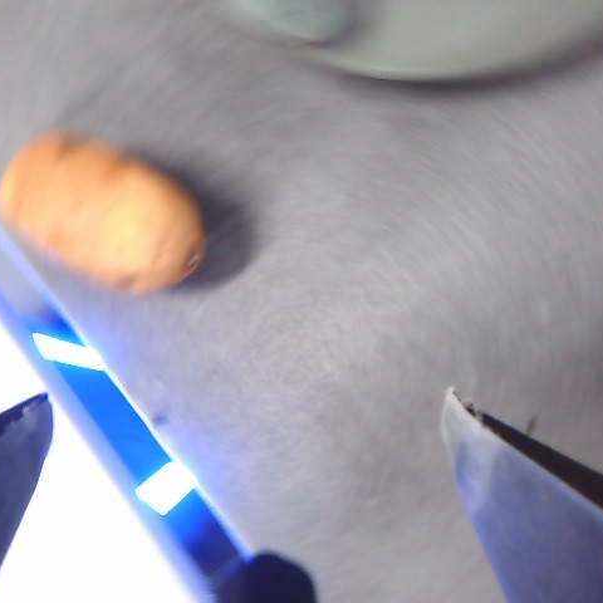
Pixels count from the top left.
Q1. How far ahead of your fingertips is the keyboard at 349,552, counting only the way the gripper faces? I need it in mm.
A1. I don't see any keyboard in this image.

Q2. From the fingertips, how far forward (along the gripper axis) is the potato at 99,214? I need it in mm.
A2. 109 millimetres forward.

